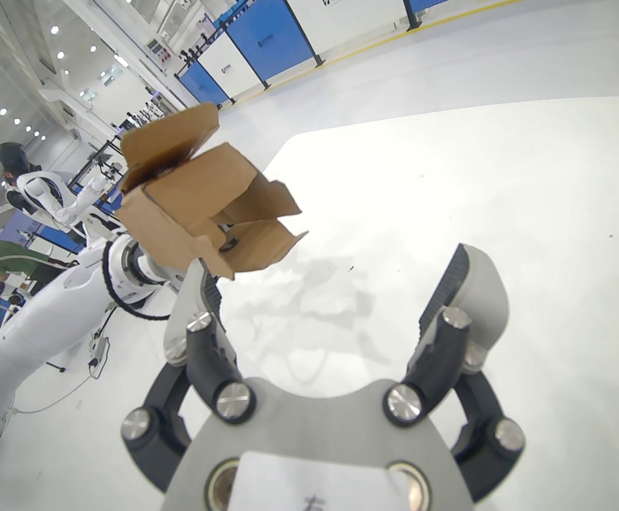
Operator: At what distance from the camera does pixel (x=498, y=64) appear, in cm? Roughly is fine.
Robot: 147
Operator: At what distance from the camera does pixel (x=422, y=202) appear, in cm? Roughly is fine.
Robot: 38
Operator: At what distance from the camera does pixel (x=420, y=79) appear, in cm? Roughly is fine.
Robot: 185
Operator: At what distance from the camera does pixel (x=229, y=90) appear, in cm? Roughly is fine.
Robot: 471
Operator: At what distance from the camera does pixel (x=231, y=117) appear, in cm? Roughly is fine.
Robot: 452
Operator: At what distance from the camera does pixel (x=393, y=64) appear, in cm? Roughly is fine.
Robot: 222
